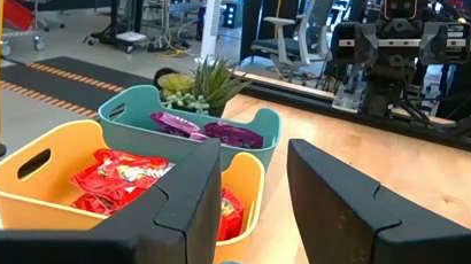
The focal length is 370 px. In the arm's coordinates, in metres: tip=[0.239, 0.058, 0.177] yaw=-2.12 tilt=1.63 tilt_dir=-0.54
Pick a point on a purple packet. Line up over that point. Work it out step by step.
Purple packet: at (238, 137)
Going straight down, the gripper lands: below the image
Gap right in the image: about 0.019 m
Gap up in the image: about 0.314 m
Image right, in the arm's axes = (cos(yaw), sin(yaw)) = (cos(-2.12), sin(-2.12)) = (-0.522, -0.853)
Image up, in the arm's axes = (-sin(yaw), cos(yaw)) = (0.853, -0.522)
Move = gap right * image right + gap up * image up = 0.019 * (-0.522, -0.853) + 0.314 * (0.853, -0.522) = (0.258, -0.180) m
Target = tip + move = (0.239, 0.058) + (0.258, -0.180) = (0.497, -0.122) m
Length of the move = sqrt(0.258^2 + (-0.180)^2) = 0.315 m
Lined up before moving (within 0.02 m)? 0.315 >= 0.02, so no
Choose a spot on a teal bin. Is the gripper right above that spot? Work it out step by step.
Teal bin: at (144, 145)
Going straight down, the gripper lands: below the image
Gap right in the image: about -0.082 m
Gap up in the image: about 0.252 m
Image right, in the arm's axes = (cos(yaw), sin(yaw)) = (cos(-2.12), sin(-2.12)) = (-0.522, -0.853)
Image up, in the arm's axes = (-sin(yaw), cos(yaw)) = (0.853, -0.522)
Move = gap right * image right + gap up * image up = -0.082 * (-0.522, -0.853) + 0.252 * (0.853, -0.522) = (0.258, -0.062) m
Target = tip + move = (0.239, 0.058) + (0.258, -0.062) = (0.497, -0.004) m
Length of the move = sqrt(0.258^2 + (-0.062)^2) = 0.265 m
Lined up (within 0.02 m)? 0.265 >= 0.02, so no
